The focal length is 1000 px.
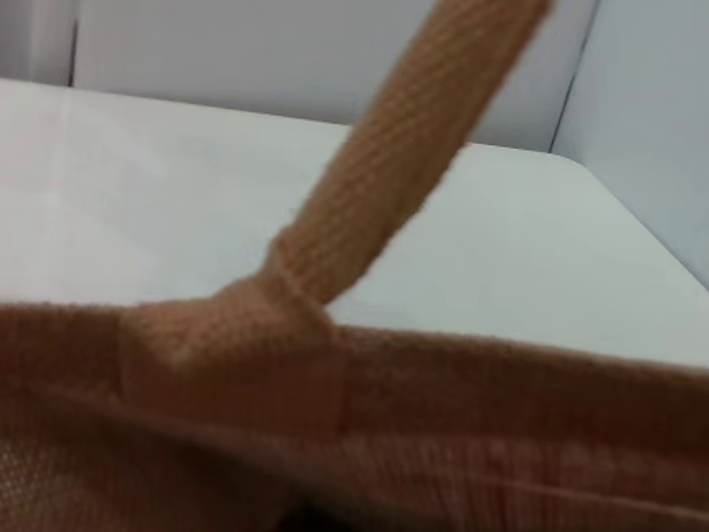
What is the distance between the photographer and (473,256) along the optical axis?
596mm

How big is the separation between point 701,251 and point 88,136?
0.403 m

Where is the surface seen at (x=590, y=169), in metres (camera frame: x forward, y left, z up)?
(0.811, -0.192, 0.079)

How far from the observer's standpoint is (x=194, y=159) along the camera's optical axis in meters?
0.631

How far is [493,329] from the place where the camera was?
520 mm

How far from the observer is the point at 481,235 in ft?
2.060

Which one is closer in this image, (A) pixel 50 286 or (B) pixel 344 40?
(A) pixel 50 286

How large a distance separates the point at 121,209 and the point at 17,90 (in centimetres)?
18.1

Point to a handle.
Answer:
(447,88)

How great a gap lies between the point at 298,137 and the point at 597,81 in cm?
26.9

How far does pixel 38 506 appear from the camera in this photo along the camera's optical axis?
0.859 ft

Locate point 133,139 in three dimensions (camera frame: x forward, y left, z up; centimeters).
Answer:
(64.0, 14.2, 8.1)

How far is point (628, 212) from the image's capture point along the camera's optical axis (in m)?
0.726

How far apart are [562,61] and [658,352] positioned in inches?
14.54

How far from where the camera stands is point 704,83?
0.675 metres

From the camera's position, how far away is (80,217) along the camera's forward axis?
1.728 ft

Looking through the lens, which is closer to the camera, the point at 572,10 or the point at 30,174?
the point at 30,174

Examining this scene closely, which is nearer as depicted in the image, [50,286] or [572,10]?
[50,286]
